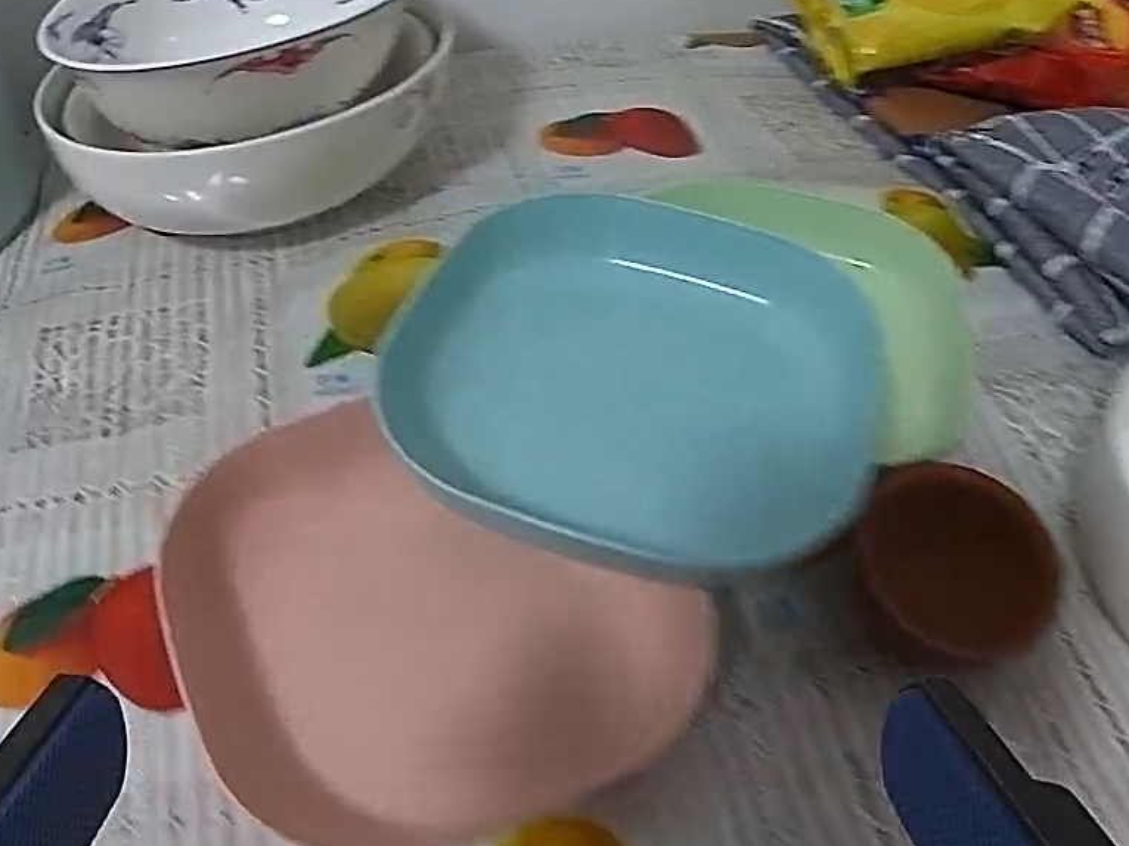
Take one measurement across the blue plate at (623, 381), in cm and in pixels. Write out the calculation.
Physical span ≈ 14.3 cm
Edge pixels: (397, 318), (871, 450)
Apparent span = √((871 - 397)² + (450 - 318)²) = 492 px
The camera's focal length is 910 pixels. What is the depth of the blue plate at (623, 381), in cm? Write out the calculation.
Distance from the camera = focal length · physical span / apparent span = 910 · 14.3 / 492 = 26.4 cm
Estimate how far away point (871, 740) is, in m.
0.24
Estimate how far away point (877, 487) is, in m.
0.26
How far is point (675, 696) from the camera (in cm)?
22.8
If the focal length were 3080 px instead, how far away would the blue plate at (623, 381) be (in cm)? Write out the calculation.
Distance from the camera = focal length · physical span / apparent span = 3080 · 14.3 / 492 = 89.5 cm
